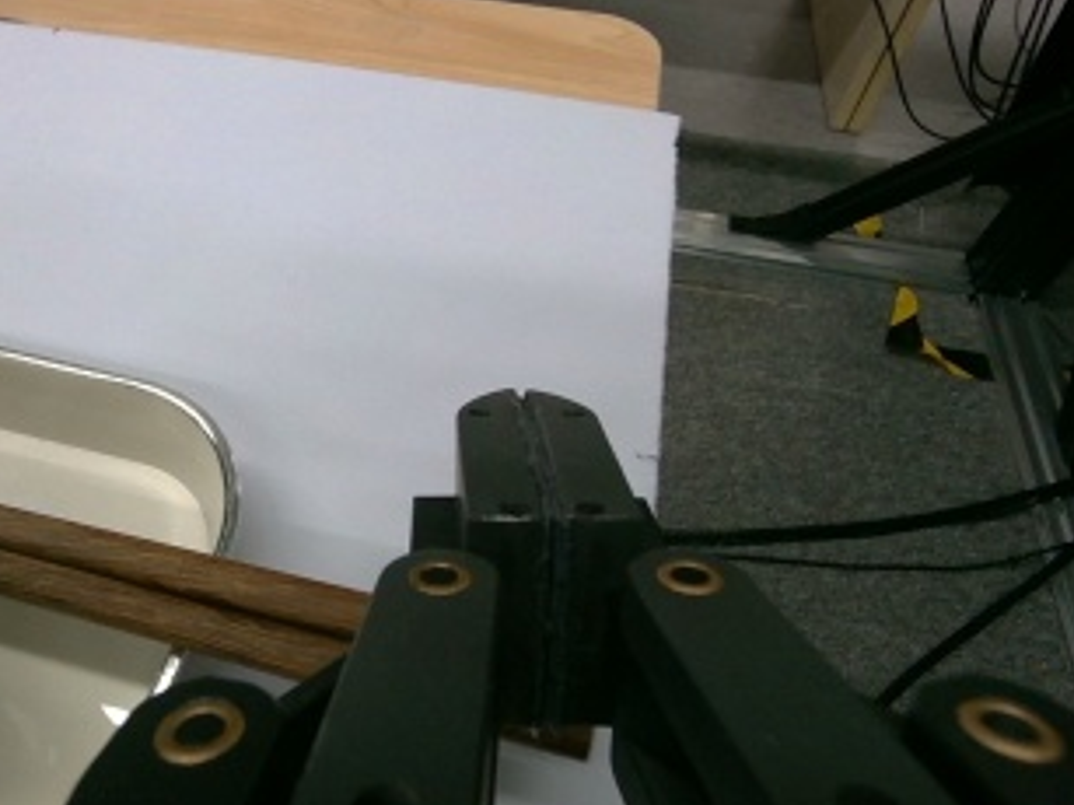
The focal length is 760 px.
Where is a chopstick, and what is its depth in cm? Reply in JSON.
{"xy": [239, 610], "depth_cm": 9.1}
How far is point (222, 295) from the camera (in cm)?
17.6
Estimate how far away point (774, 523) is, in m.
0.852
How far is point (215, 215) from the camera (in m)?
0.192
